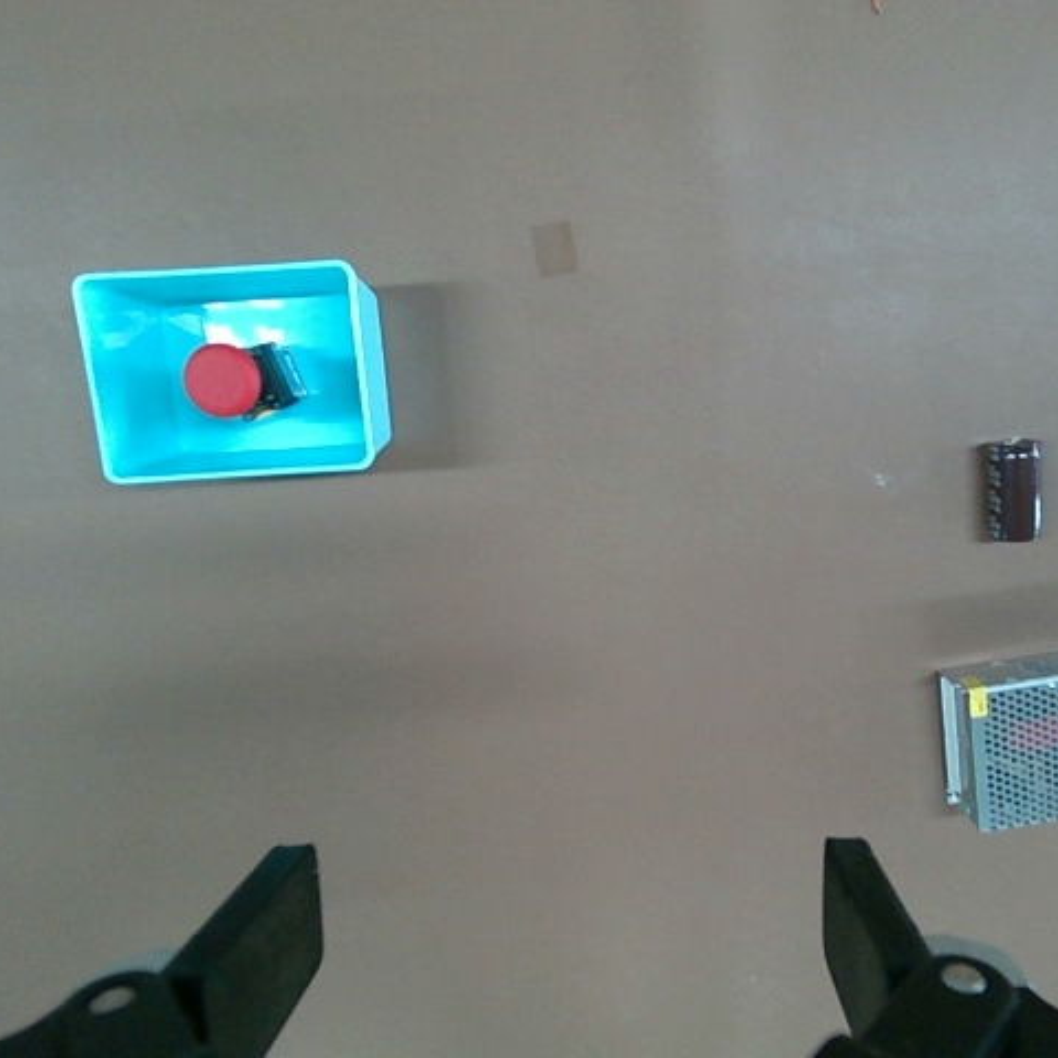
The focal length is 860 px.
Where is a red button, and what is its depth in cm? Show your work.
Position in the image: (219, 373)
Endpoints: (184, 381), (261, 381)
Apparent span = 261 - 184 = 77 px
Actual span ≈ 3.9 cm
Distance from the camera = focal length × actual span / apparent span = 860 × 3.9 / 77 = 43.6 cm
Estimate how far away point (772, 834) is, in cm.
58.4
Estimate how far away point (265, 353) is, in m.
0.469
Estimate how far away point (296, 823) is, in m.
0.570
